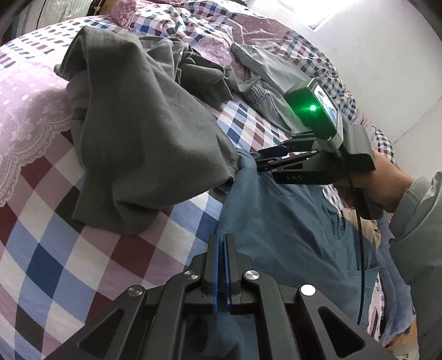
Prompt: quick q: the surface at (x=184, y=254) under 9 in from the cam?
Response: Yes

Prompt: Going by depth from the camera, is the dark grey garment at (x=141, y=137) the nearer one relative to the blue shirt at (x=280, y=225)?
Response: Yes

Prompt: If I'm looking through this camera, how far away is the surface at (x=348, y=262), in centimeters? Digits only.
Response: 30.7

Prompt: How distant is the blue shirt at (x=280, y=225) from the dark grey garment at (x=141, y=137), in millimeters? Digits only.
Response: 191

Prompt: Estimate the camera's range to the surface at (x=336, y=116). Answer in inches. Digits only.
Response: 6.6

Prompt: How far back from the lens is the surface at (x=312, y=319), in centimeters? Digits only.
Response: 4.4

